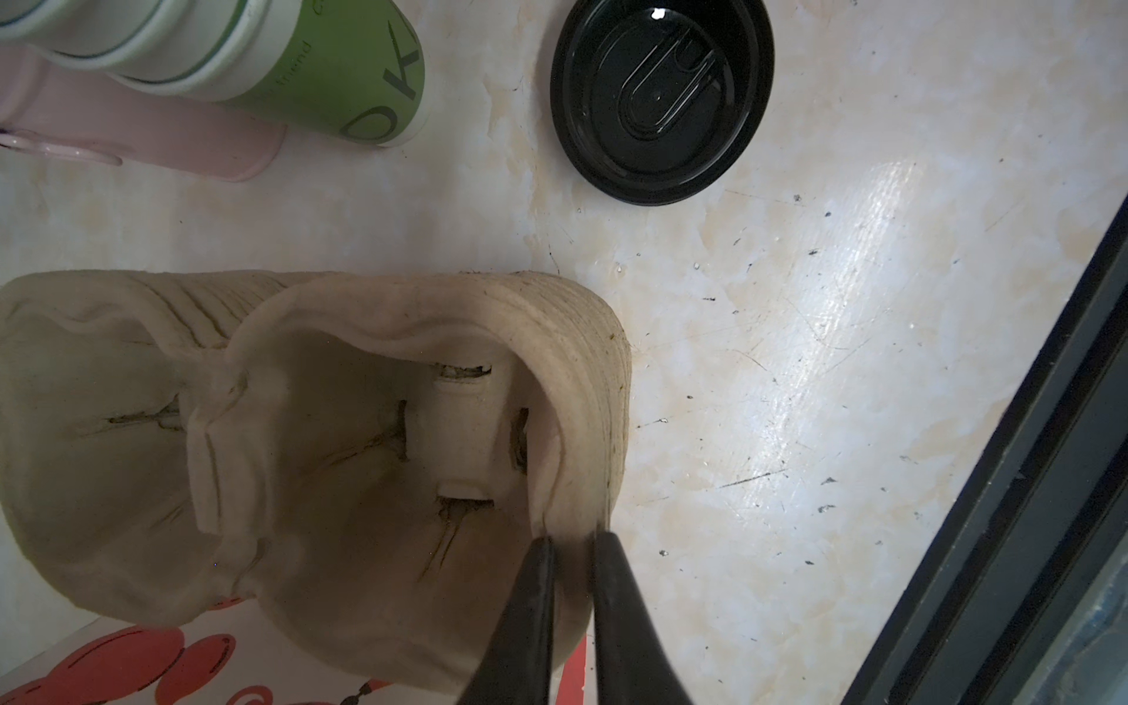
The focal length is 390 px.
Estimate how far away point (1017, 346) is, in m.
0.182
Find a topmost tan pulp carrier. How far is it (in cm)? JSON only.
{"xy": [316, 440], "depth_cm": 12.3}
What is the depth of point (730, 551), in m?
0.222
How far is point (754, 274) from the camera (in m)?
0.199
